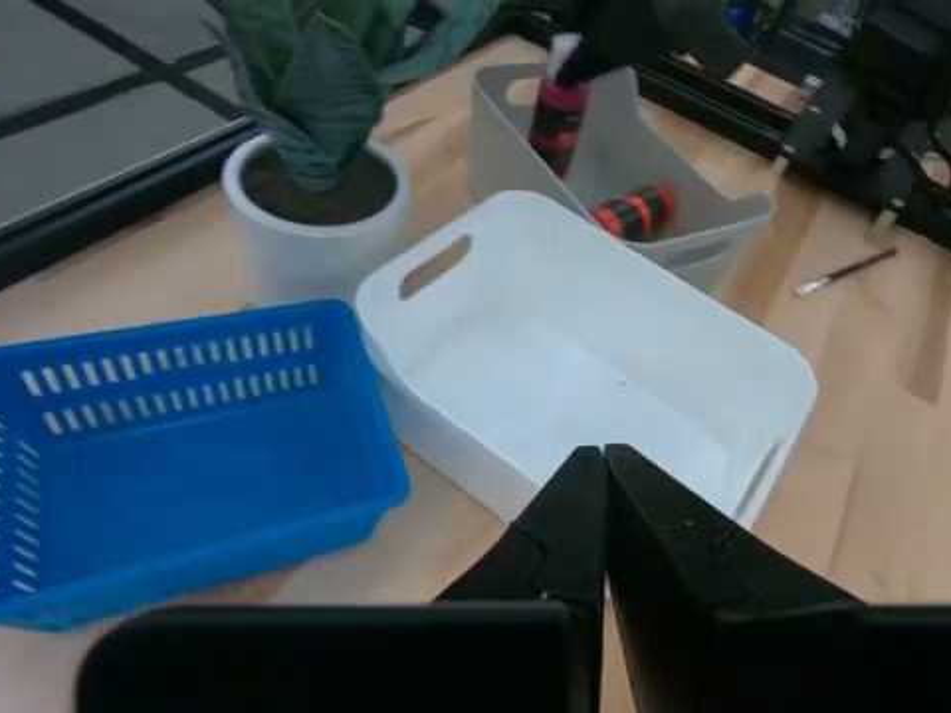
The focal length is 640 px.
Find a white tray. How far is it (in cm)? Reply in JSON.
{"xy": [553, 349], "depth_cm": 39.2}
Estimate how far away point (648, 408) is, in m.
0.378
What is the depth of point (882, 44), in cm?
50.2
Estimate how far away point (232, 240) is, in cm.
39.7
